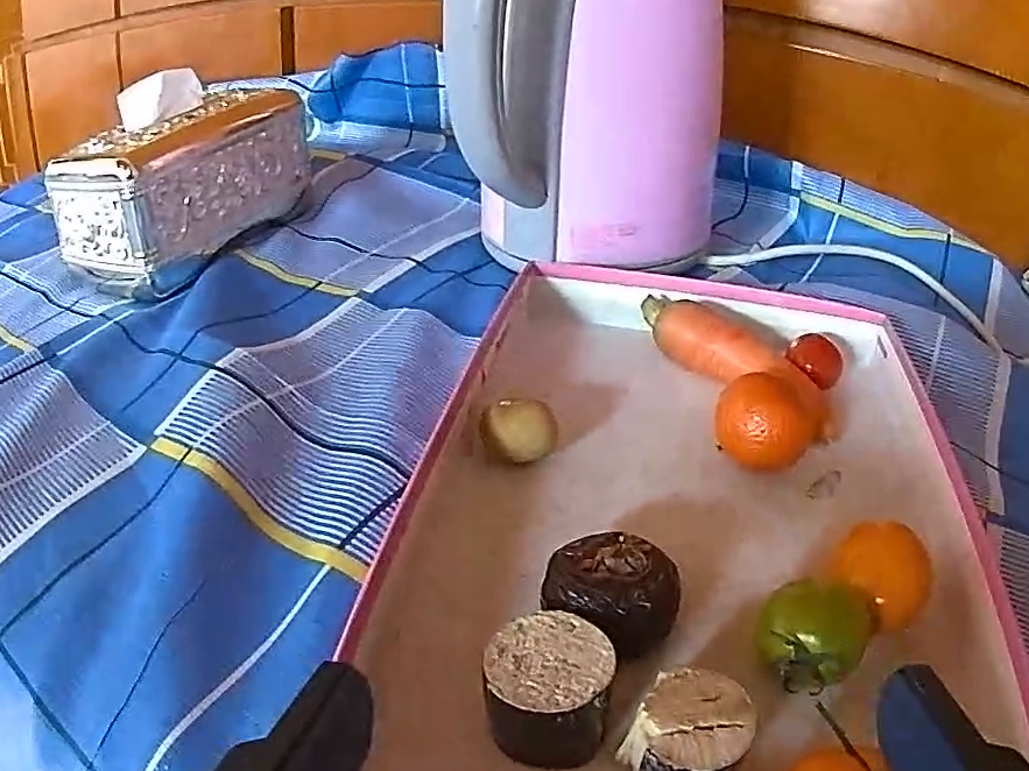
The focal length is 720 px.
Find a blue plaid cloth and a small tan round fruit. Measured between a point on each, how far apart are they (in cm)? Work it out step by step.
Blue plaid cloth: pixel (107, 523), depth ≈ 22.5 cm
Small tan round fruit: pixel (515, 429), depth ≈ 26.1 cm
Gap across the image ≈ 16.4 cm
Depth gap = 26.1 − 22.5 = 3.6 cm
Straight-line distance = √(gap across the image² + depth gap²) = √(16.4² + 3.6²) = 16.8 cm
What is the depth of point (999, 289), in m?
0.459
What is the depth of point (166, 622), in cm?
19.1
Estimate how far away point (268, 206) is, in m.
0.436
